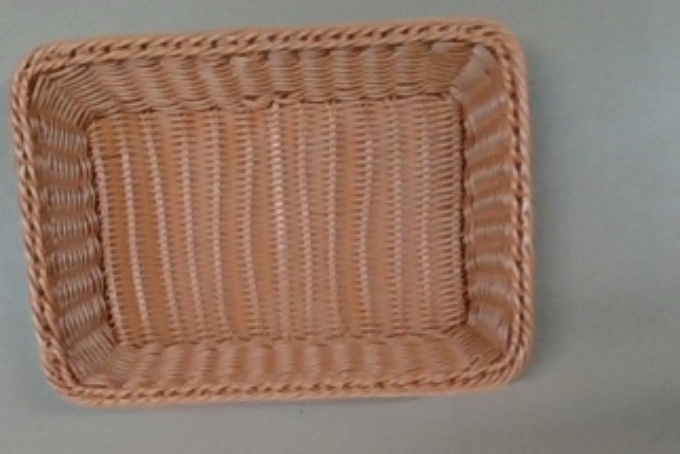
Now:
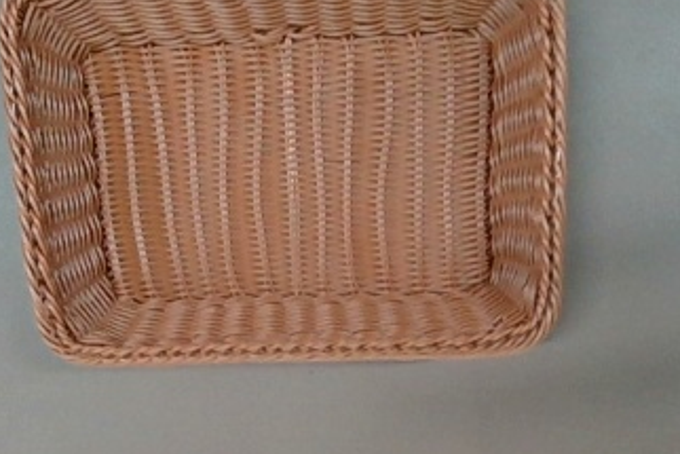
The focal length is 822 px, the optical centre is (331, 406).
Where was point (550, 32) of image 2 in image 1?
[513, 95]
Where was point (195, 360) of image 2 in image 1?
[190, 399]
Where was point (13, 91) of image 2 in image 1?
[23, 154]
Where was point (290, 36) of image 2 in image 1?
[277, 102]
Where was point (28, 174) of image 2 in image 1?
[35, 229]
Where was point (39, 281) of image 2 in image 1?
[44, 328]
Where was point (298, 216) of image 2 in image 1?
[287, 265]
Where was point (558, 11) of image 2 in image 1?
[520, 76]
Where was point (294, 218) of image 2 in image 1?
[283, 267]
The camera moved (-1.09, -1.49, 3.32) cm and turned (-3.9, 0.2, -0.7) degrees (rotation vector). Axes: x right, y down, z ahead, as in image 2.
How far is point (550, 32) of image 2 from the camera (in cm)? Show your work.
Same point in image 1: (513, 95)
Lens distortion: small
Corrected for the turn = (513, 95) rotated by (3.9, -0.2, 0.7) degrees = (519, 32)
Disparity in x = 519 - 550 = -31 px
Pixels from centre = 519 - 331 = 188 px
Depth = (focal length * move right - pixels from centre * move ahead) / disparity = (822 * (-1.09) - 188 * 3.32) / (-31) = (-895.98 - 624.16) / (-31) = -1520.14 / (-31) = 49.0 cm
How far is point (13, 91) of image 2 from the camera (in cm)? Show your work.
Same point in image 1: (23, 154)
Lens distortion: small
Corrected for the turn = (23, 154) rotated by (3.9, -0.2, 0.7) degrees = (16, 87)
Disparity in y = 87 - 91 = -4 px, too small to triangulate
Depth by eye ≈ 50.5 cm
